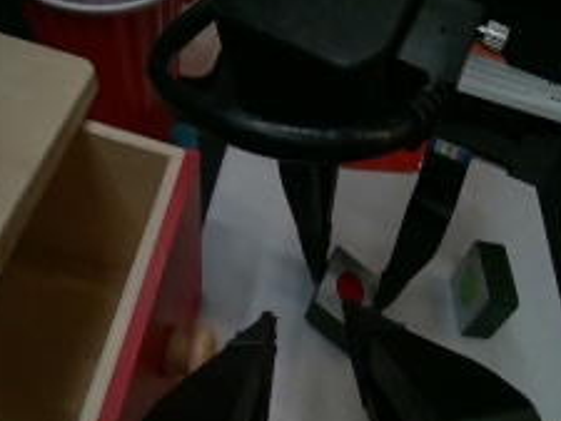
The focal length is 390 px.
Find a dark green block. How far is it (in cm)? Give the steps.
Pixel: (487, 292)
Edges: (455, 294), (514, 285)
Size in pixels = √((514 − 455)² + (294 − 285)²) = 60 px
Physical size ≈ 3.8 cm
Depth = focal length × physical size ÷ size in pixels = 390 × 3.8 ÷ 60 = 24.7 cm
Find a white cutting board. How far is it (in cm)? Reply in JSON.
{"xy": [245, 242], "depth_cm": 26.9}
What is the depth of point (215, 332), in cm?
23.7
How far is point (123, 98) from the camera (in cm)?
22.3
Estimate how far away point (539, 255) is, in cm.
31.3
